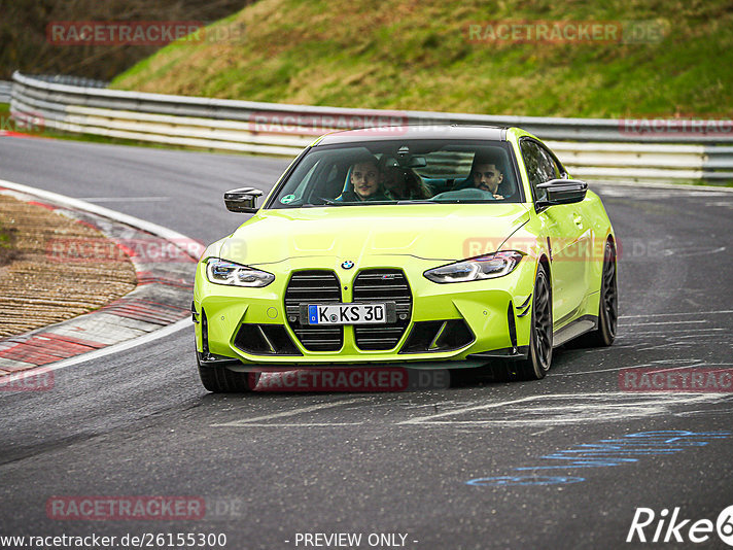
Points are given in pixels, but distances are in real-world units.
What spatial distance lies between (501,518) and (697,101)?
43616 millimetres

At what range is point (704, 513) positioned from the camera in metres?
9.59

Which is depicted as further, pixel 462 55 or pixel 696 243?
pixel 462 55

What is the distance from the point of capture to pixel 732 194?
39.5 m

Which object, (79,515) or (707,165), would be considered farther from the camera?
(707,165)

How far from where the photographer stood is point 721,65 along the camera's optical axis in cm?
5502

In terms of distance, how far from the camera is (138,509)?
1014 centimetres

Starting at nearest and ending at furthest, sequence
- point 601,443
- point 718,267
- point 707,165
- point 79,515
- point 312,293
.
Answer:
1. point 79,515
2. point 601,443
3. point 312,293
4. point 718,267
5. point 707,165

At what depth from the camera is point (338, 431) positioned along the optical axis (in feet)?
41.5

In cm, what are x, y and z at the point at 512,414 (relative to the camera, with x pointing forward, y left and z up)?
(1318, -77, -73)

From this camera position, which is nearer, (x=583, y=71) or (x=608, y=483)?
(x=608, y=483)

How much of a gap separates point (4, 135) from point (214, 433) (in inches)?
1592

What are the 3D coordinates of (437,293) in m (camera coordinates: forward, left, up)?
(14.13, -0.40, -0.10)

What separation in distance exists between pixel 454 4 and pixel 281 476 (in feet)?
200

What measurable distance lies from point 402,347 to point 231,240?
68.9 inches

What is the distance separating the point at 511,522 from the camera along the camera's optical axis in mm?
9480

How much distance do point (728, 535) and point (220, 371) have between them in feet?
20.5

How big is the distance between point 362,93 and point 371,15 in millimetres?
9369

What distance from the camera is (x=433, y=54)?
220 ft

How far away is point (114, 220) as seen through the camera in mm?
30997

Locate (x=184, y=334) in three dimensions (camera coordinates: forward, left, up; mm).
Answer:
(19460, 1413, -460)

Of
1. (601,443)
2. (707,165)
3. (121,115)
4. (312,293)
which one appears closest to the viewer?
(601,443)

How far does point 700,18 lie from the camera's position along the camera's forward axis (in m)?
60.6
